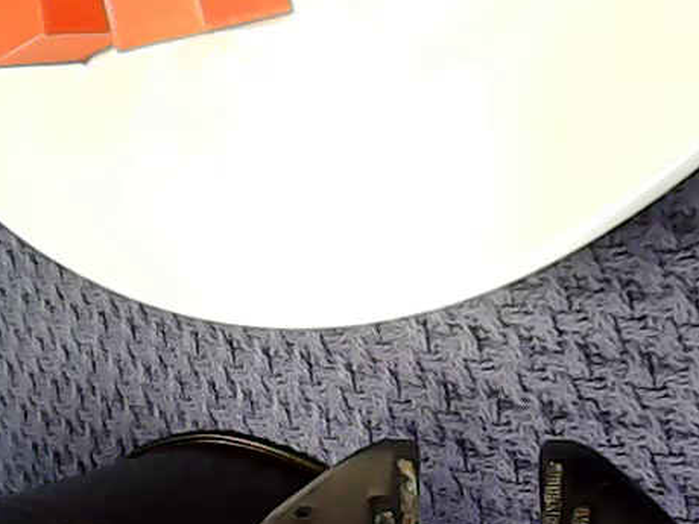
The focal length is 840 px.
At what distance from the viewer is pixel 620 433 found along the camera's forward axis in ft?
0.46

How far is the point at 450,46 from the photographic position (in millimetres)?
136

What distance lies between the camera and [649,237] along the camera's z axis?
0.13 meters

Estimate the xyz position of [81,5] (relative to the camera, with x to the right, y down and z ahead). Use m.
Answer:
(-0.055, -0.051, 0.150)

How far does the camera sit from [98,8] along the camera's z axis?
6.04 inches

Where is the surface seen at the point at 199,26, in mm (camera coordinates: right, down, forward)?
(-25, -39, 131)

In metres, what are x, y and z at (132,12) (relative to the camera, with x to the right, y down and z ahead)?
(-0.039, -0.044, 0.134)

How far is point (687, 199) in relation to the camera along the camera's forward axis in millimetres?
121

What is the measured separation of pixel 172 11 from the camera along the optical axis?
131 mm

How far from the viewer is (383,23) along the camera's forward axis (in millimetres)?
144

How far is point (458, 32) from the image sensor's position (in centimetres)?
13.5

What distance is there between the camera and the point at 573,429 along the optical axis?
14.6 cm

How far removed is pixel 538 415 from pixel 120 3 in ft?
0.35
